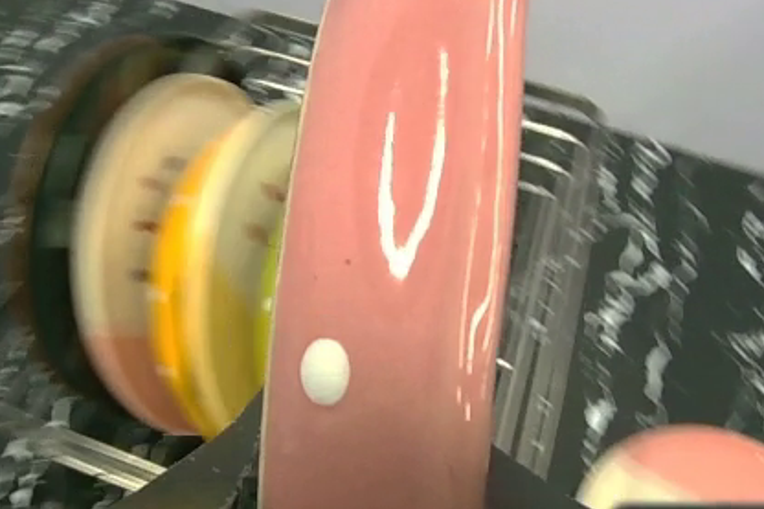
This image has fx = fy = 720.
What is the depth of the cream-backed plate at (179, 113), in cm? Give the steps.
Real span: about 17.7 cm
Edges: (119, 401), (179, 74)
Span in pixels = sqrt((179 - 119)^2 + (401 - 74)^2) = 332 px
Depth = focal length * real span / span in pixels = 720 * 17.7 / 332 = 38.4 cm
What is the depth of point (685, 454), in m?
0.489
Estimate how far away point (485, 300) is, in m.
0.075
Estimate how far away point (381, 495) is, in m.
0.074
